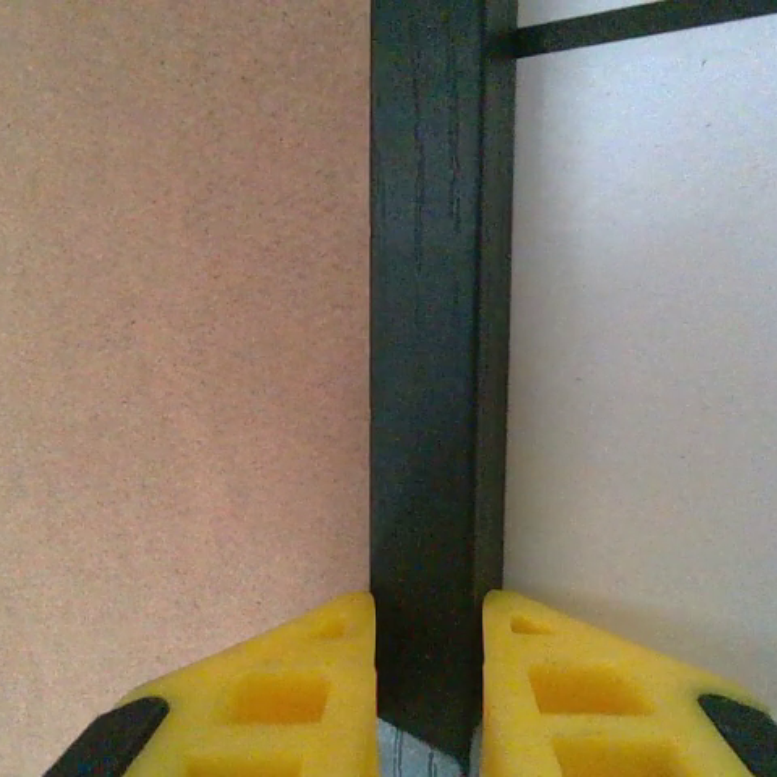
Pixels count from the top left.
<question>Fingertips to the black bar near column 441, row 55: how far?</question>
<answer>7.7 centimeters.</answer>
